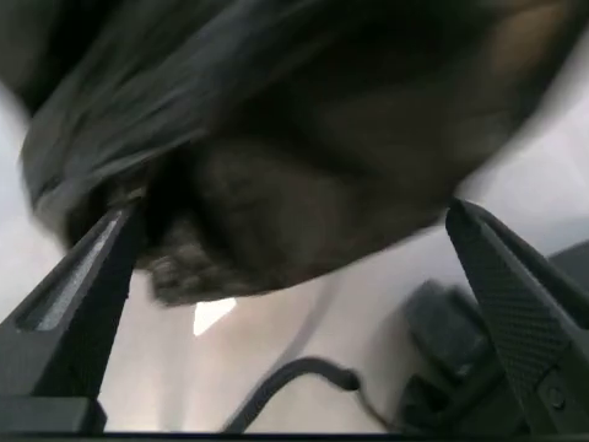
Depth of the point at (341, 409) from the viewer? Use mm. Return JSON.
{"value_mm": 603}

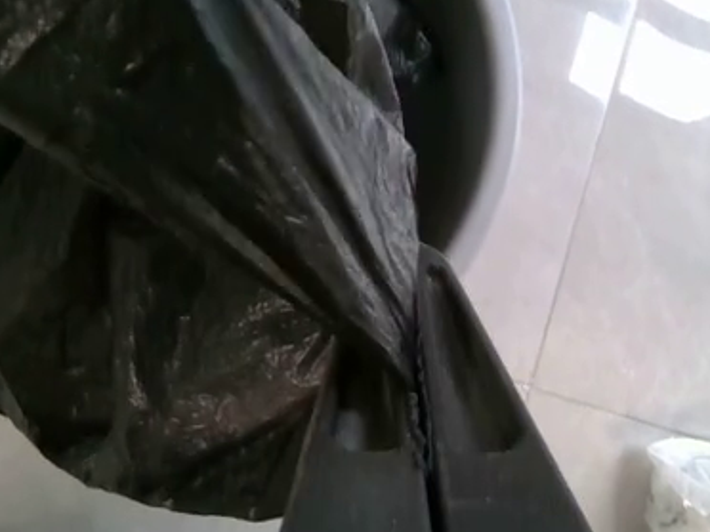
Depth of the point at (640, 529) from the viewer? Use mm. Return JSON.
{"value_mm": 465}

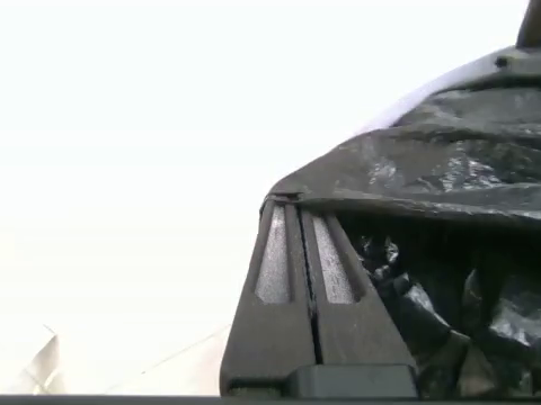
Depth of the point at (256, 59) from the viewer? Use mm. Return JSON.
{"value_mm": 411}

